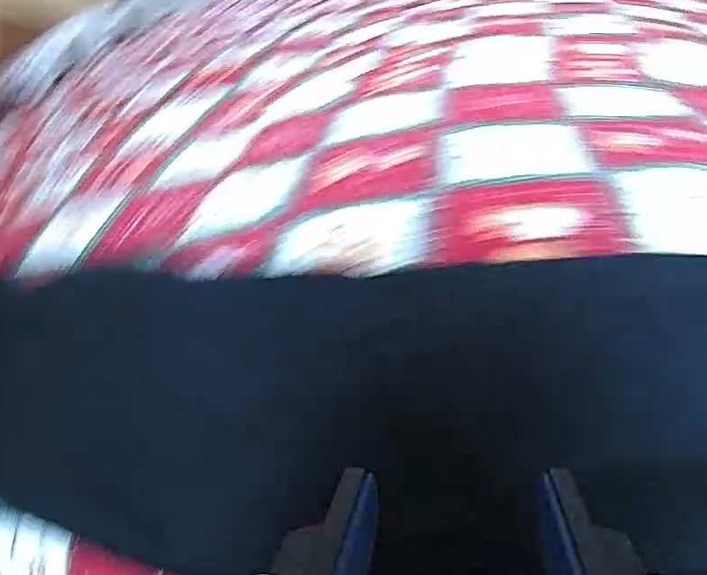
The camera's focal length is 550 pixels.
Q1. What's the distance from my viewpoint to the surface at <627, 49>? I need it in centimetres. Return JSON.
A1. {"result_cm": 48.9}

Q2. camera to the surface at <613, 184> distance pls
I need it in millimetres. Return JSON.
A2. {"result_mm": 270}

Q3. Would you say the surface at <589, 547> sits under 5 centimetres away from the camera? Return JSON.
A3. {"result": false}

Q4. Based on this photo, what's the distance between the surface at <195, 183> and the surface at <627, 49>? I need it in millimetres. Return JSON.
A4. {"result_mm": 446}

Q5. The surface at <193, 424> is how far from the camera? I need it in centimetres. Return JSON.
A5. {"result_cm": 23.3}

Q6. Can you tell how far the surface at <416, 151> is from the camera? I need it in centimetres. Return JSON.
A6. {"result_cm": 36.8}

